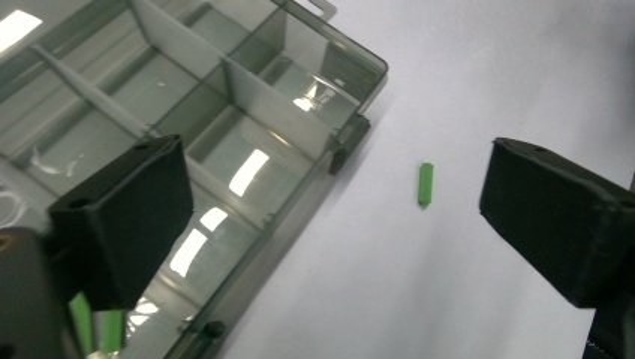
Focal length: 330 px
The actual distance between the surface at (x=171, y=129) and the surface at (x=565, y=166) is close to 0.144 m.
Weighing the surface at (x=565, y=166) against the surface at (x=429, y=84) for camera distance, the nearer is the surface at (x=565, y=166).
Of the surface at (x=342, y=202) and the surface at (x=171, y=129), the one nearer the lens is the surface at (x=171, y=129).
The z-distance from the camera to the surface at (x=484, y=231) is 0.187 m.
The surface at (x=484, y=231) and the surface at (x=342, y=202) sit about 0.085 m from each other.
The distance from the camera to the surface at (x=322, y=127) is 0.147 m.
